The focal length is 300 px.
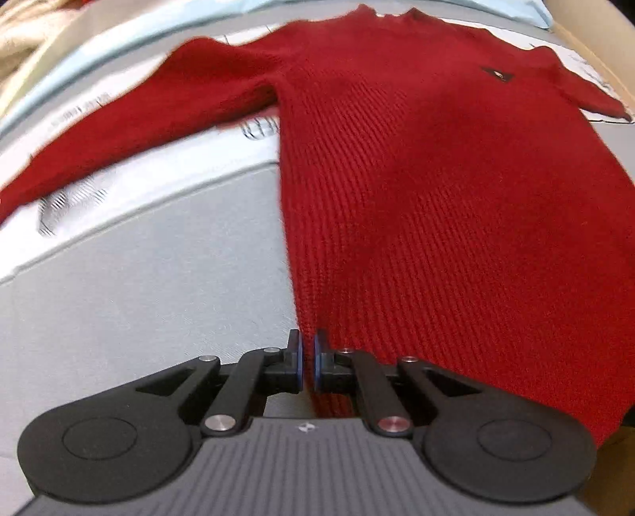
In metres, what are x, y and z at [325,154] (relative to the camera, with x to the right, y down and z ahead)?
(0.013, -0.086, 0.218)

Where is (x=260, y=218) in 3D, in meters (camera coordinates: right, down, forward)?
(-0.035, -0.033, 0.210)

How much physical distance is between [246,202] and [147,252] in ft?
0.28

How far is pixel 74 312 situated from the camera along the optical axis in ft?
0.61

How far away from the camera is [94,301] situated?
0.19m

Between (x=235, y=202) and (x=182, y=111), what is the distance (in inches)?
5.30

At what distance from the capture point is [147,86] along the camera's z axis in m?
0.28

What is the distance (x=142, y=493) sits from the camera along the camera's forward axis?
34 mm

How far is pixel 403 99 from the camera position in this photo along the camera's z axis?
0.820 feet

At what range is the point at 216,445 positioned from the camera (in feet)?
0.17

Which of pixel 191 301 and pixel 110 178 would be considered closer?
pixel 191 301

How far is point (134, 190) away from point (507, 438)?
0.29 meters

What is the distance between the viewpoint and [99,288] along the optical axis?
193 millimetres

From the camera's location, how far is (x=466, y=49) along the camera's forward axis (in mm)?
326

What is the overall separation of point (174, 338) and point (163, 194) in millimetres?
122

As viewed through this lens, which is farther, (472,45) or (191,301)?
(472,45)

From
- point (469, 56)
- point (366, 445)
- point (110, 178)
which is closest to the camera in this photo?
point (366, 445)
